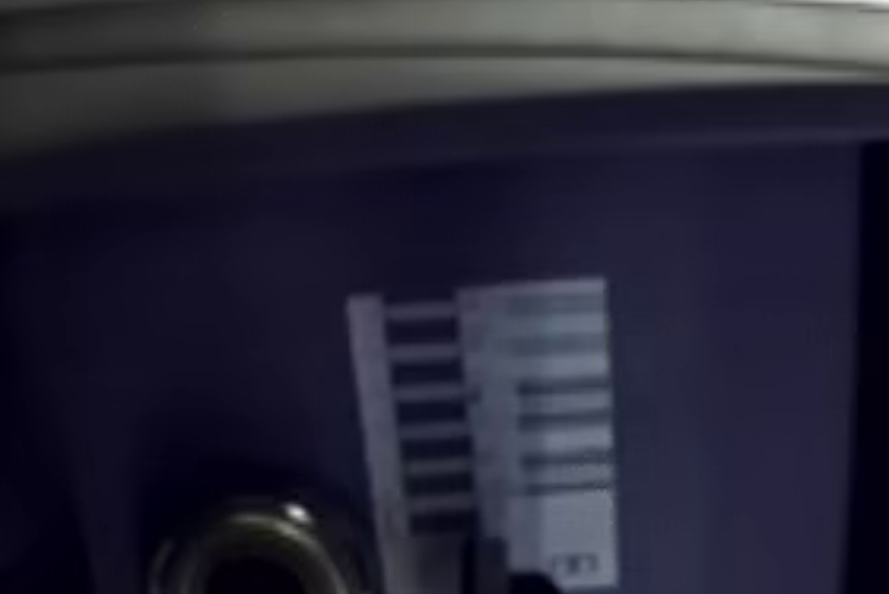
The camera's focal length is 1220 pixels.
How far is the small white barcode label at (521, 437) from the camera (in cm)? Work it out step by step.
Real size ≈ 3.6 cm
Endpoints: (366, 449), (613, 431)
Apparent size = √((613 − 366)² + (449 − 431)²) = 248 px
Depth = focal length × real size ÷ apparent size = 1220 × 3.6 ÷ 248 = 17.7 cm
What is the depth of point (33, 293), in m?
0.166
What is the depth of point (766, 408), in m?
0.173
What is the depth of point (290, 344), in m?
0.169
